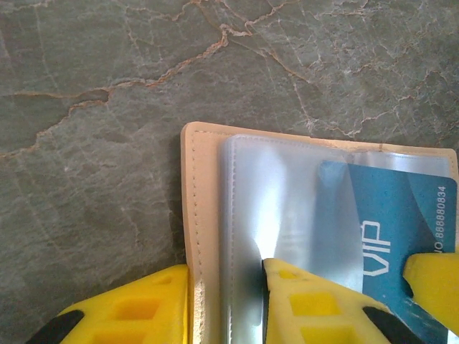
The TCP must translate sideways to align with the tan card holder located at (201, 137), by 1.0 centimetres left.
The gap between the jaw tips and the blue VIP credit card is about 7.4 centimetres.
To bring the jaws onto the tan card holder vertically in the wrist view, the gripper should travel 3.9 centimetres up.
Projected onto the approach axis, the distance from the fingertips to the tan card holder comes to 2.8 centimetres.
